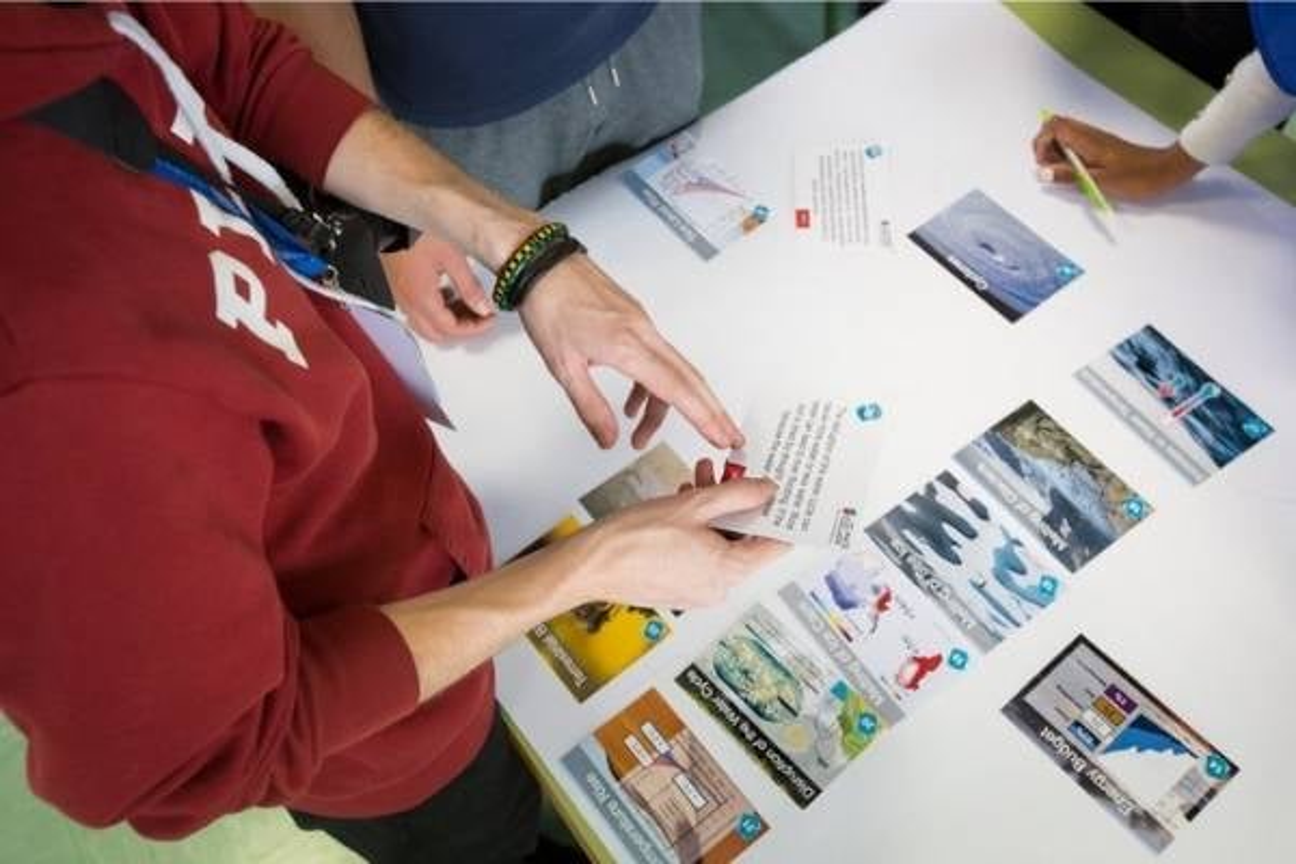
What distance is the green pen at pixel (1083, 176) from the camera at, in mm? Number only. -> 1190
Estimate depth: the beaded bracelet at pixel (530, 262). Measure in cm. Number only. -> 100.6
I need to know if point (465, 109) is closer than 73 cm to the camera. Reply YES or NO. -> NO
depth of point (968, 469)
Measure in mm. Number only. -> 1094
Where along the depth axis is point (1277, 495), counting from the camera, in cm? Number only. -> 106.0
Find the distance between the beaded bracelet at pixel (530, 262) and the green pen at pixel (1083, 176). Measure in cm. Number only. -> 48.9
